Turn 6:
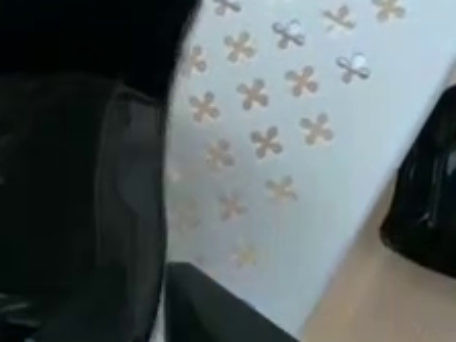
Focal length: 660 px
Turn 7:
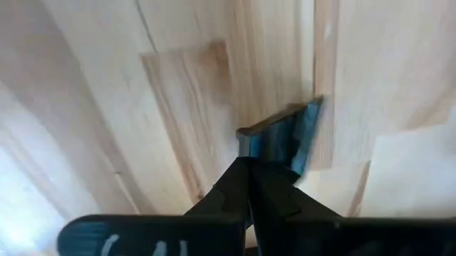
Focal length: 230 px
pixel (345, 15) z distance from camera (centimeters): 11
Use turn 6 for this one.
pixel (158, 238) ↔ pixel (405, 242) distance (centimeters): 16
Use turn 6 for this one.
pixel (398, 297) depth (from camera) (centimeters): 30
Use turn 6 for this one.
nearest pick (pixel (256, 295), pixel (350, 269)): pixel (256, 295)
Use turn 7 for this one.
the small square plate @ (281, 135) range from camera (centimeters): 13
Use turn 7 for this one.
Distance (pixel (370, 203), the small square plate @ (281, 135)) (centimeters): 10
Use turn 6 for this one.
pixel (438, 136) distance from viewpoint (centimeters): 30
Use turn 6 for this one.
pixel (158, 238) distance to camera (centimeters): 14
